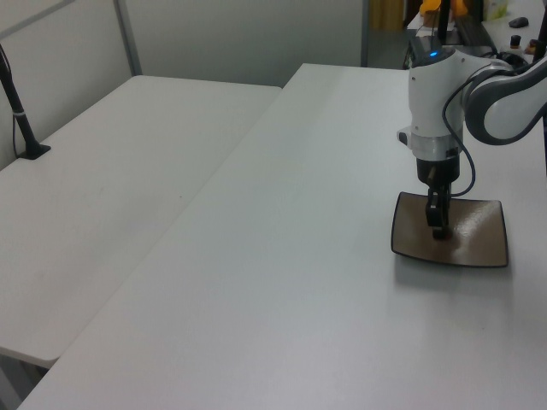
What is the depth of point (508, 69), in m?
0.835
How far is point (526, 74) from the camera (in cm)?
76.1
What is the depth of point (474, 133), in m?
0.809
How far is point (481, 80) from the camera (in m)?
0.813
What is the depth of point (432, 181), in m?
0.946
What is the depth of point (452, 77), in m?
0.842
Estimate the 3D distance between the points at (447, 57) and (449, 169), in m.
0.201
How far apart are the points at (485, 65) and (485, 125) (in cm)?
12.7
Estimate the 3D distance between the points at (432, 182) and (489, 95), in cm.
21.6
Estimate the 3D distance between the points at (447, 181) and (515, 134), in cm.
17.8
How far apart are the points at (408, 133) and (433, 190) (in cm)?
11.3
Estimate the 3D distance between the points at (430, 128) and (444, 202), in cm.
16.1
